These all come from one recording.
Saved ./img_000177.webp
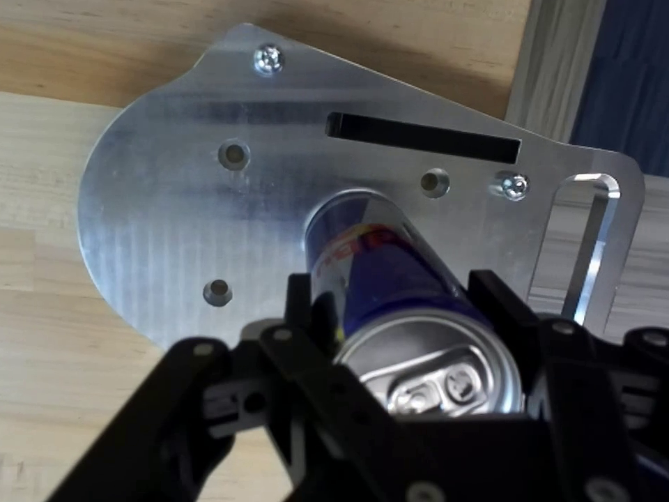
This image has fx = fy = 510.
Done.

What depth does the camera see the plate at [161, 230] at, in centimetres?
24.3
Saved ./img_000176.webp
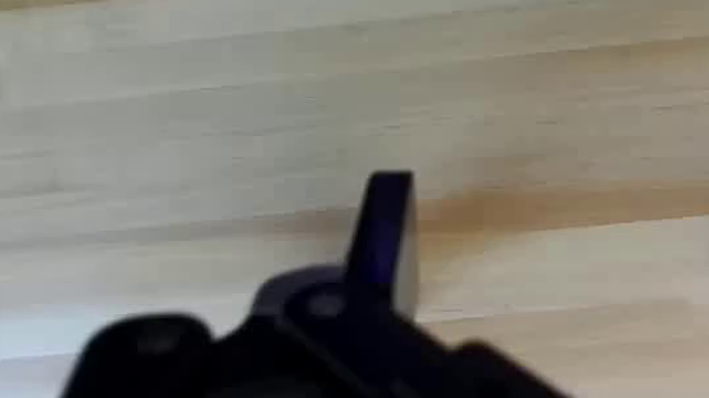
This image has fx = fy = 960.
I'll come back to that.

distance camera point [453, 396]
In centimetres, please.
9.4
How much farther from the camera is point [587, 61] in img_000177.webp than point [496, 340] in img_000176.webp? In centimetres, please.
38.4
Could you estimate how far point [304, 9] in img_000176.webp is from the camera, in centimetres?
63.9
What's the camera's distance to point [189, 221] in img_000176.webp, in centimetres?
72.3
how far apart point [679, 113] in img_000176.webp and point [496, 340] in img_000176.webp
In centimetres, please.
22.1
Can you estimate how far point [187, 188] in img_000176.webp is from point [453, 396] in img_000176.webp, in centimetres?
63.0
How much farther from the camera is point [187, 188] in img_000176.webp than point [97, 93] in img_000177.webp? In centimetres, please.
47.2
